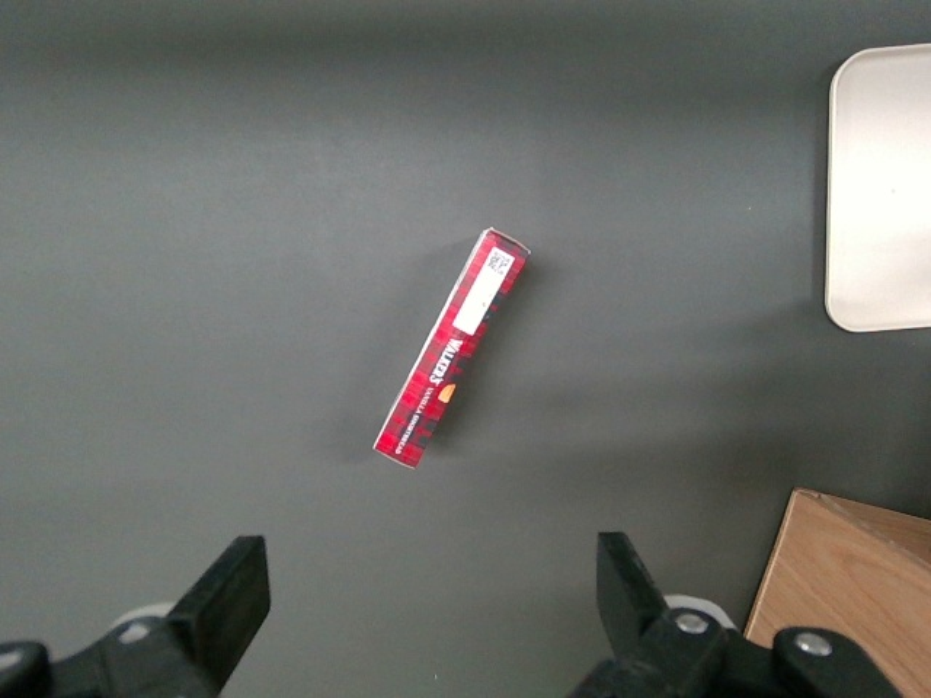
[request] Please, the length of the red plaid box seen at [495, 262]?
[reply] approx. 212 millimetres
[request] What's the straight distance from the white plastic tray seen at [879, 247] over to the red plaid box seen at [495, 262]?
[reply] approx. 388 millimetres
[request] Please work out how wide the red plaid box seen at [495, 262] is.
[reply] approx. 38 millimetres
